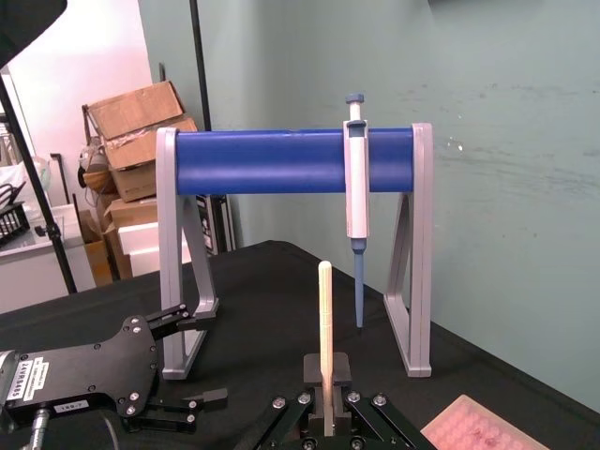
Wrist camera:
From the camera's point of view, is the spot at 149,72 or the spot at 582,401 farther away? Tell me briefly.
Farther: the spot at 149,72
Where along the depth axis is the spot at 74,14, counting from the camera, in m? Tell me briefly.
2.04 m or so.
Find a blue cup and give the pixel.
There isn't a blue cup in this view.
Point to any rod, then give the depth in m.
325,342, 0.16 m
